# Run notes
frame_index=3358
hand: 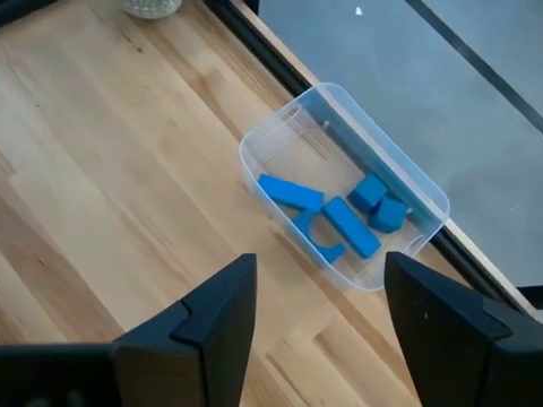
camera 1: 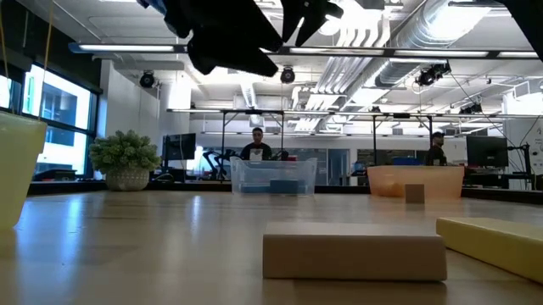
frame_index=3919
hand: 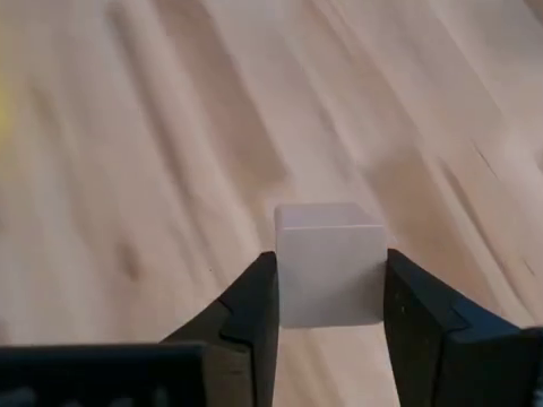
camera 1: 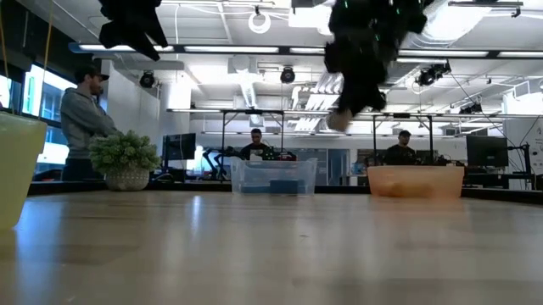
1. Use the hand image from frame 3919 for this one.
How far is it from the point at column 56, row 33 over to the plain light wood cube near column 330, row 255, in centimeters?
roughly 37.2 cm
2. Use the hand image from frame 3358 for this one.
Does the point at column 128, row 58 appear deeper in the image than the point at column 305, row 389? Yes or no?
yes
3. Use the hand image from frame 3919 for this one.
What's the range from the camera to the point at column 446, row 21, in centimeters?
The point at column 446, row 21 sits about 22.5 cm away.
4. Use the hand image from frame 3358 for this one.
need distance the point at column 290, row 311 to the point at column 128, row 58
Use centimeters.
roughly 36.5 cm
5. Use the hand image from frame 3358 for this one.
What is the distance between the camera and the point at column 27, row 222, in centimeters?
Its depth is about 39.1 cm.
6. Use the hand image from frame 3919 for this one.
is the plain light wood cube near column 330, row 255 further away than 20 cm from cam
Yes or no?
no
